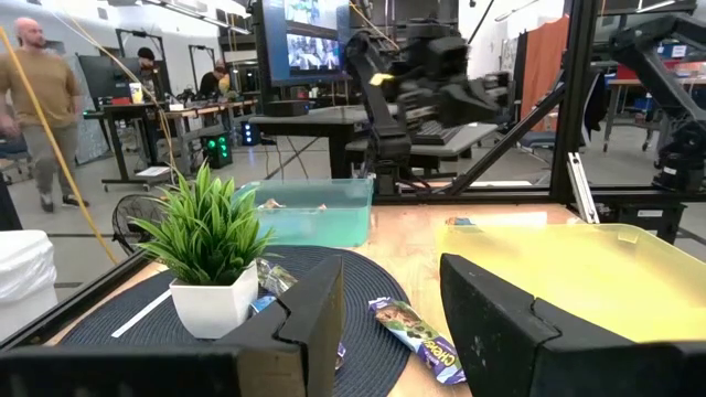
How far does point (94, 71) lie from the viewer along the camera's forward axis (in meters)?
3.991

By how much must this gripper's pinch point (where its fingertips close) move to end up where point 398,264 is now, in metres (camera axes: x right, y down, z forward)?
(0.053, 0.072, 0.418)

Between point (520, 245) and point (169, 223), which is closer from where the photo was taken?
point (169, 223)

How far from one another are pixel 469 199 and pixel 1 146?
16.141ft

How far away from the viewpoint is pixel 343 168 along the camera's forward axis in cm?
120.3

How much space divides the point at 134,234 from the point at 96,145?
11.274 ft

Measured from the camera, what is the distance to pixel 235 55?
15.748 ft

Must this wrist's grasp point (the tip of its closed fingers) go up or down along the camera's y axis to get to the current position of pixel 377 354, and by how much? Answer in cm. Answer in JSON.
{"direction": "down", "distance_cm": 13.1}

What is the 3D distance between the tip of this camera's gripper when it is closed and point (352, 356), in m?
0.275

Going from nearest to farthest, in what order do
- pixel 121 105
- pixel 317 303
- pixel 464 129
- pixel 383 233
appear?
pixel 317 303, pixel 383 233, pixel 464 129, pixel 121 105

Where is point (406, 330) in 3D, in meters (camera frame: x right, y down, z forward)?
(0.050, 0.127, 0.352)

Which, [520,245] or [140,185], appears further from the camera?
[140,185]

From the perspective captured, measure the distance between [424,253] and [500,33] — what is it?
13.705 ft

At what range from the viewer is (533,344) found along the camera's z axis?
0.059m

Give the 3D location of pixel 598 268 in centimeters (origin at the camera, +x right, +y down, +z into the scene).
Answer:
(31.8, 8.7, 46.4)

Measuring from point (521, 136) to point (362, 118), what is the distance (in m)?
0.550

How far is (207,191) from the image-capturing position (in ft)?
1.146

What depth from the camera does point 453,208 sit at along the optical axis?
747 millimetres

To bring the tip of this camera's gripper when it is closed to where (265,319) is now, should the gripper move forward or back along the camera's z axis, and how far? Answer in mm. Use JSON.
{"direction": "back", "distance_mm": 42}

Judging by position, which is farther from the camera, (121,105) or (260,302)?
(121,105)

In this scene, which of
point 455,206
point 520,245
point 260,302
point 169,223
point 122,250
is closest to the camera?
point 169,223

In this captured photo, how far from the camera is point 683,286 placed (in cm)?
39.4

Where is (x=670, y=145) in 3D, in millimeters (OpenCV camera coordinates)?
(641, -117, 721)

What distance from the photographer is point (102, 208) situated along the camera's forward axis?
3237 millimetres

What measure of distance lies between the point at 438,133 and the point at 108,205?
339.9 cm

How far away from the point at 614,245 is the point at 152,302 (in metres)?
0.598

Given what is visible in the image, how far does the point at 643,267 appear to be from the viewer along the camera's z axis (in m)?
0.442
